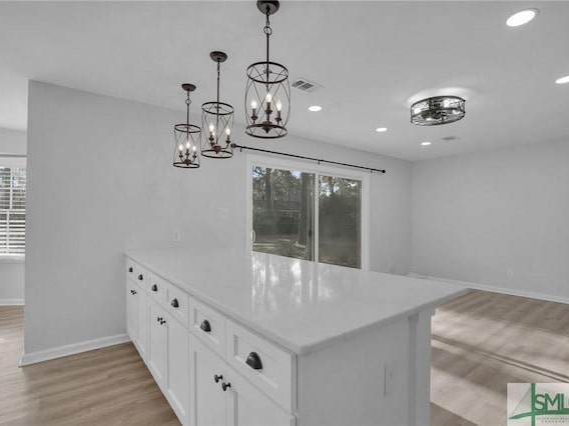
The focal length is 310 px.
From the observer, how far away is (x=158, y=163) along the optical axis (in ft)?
10.8

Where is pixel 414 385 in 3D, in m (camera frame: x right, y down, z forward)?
(0.52, 0.70, 1.23)

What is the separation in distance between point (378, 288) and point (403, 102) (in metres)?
2.42

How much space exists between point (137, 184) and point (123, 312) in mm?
1294

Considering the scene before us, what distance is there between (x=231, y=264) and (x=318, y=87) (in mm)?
1789

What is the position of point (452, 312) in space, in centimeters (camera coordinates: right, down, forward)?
(217, 129, 393)

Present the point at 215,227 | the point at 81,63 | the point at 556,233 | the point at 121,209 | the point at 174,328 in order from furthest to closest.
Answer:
the point at 556,233 → the point at 215,227 → the point at 121,209 → the point at 81,63 → the point at 174,328

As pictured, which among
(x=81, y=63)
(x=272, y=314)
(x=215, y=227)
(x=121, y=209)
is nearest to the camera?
(x=272, y=314)

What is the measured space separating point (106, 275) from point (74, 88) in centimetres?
178

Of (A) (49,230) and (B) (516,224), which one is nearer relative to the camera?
(A) (49,230)

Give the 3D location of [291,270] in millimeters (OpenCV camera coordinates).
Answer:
(41, 350, 1871)

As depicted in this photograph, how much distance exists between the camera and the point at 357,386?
3.39ft

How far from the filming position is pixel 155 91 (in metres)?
2.92

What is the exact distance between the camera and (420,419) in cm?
125

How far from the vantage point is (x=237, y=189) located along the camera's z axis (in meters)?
3.85

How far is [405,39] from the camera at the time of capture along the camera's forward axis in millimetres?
2040

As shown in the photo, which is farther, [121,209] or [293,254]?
[293,254]

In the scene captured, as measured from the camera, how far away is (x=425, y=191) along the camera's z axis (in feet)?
20.1

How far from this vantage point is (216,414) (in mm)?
1315

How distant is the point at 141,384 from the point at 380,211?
15.3 feet

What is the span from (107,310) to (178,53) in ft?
8.02

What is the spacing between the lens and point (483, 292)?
16.6 feet

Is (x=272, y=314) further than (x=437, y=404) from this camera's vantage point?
No
